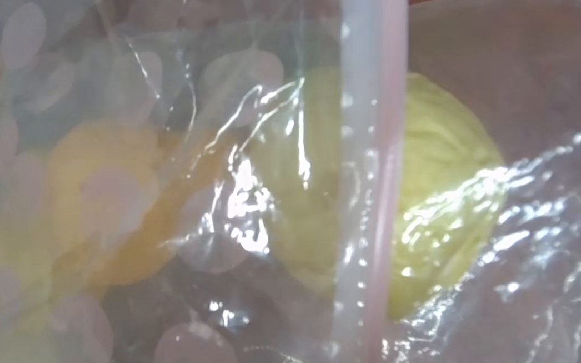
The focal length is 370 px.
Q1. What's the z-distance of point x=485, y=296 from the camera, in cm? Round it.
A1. 16 centimetres.

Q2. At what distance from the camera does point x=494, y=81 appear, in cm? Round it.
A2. 16 centimetres.

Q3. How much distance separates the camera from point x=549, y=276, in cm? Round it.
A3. 16 centimetres.

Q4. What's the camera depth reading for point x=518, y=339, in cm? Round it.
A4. 16 centimetres.

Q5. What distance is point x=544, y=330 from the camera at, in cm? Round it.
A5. 16 centimetres.

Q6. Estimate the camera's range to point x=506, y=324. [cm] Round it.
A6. 16 centimetres.

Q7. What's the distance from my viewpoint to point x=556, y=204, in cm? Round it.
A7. 16 centimetres.

